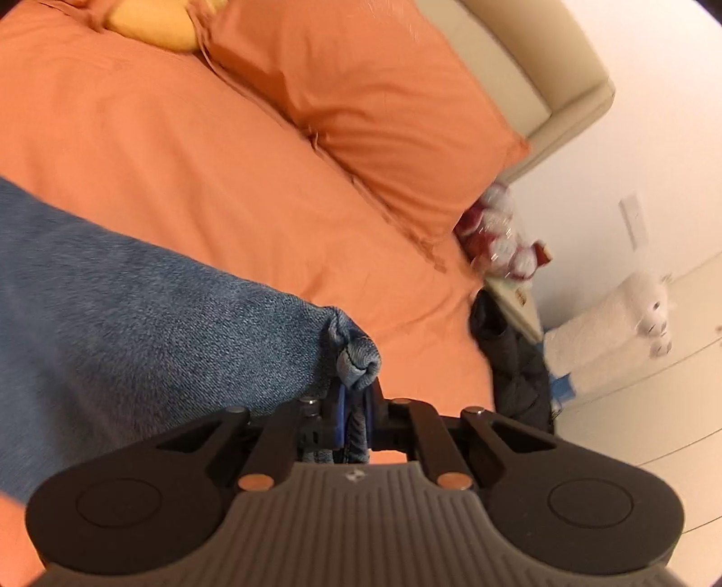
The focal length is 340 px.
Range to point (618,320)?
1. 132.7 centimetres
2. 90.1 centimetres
2
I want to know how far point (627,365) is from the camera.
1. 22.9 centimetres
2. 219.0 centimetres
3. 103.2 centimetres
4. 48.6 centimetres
3
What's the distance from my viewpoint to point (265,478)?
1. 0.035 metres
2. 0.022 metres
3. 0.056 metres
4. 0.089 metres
3
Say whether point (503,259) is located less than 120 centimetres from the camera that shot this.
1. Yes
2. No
1
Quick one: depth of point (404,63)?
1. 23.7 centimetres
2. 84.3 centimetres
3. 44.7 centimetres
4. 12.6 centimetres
3
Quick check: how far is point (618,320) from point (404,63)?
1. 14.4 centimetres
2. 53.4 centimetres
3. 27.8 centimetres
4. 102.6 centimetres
4
